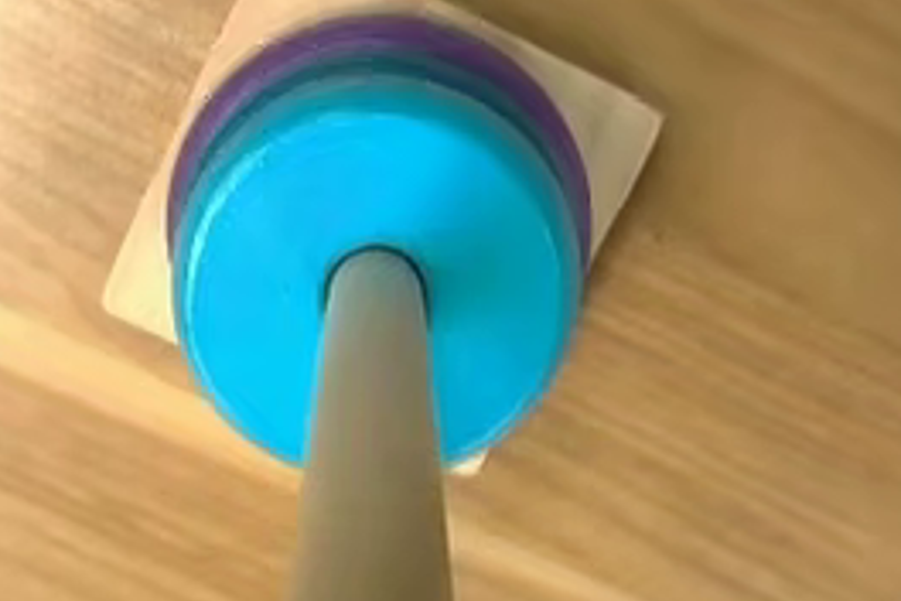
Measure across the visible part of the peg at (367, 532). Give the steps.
Actual size ≈ 1.3 cm
Opposite edges: (298, 532), (448, 532)
Apparent size = 448 - 298 = 150 px
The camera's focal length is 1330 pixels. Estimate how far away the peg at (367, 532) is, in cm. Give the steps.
Distance from the camera = focal length × actual size / apparent size = 1330 × 1.3 / 150 = 11.5 cm
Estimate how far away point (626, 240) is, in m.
0.277
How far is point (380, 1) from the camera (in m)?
0.247
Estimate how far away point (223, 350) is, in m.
0.203
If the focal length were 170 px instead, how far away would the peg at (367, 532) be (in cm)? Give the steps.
Distance from the camera = focal length × actual size / apparent size = 170 × 1.3 / 150 = 1.5 cm
